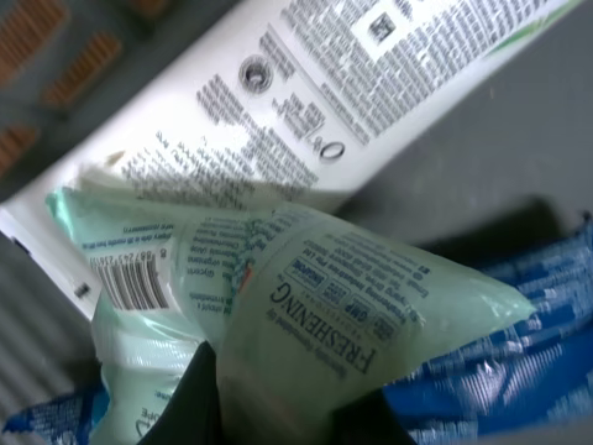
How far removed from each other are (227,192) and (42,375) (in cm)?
11.2

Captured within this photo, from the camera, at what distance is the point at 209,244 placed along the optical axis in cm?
9.7

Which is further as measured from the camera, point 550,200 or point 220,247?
point 550,200

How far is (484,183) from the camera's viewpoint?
13.3cm

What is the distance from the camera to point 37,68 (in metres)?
0.098

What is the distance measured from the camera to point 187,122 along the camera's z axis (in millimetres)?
110

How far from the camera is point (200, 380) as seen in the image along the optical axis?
0.073m

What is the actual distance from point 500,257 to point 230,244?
0.305ft

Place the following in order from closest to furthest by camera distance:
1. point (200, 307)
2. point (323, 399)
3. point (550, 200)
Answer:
point (323, 399) → point (200, 307) → point (550, 200)

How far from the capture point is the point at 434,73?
11.1cm

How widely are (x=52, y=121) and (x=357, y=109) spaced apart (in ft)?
0.296

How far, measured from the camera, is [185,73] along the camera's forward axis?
0.107 m

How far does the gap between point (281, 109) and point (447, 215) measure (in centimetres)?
6.6

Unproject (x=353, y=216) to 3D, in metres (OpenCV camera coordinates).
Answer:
(0.019, -0.002, 0.137)

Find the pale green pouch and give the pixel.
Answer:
[346,308]

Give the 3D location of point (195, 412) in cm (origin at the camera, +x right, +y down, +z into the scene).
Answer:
(-1.6, 3.0, 6.3)

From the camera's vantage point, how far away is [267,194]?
11.6 centimetres

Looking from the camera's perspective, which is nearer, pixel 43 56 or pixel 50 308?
pixel 43 56
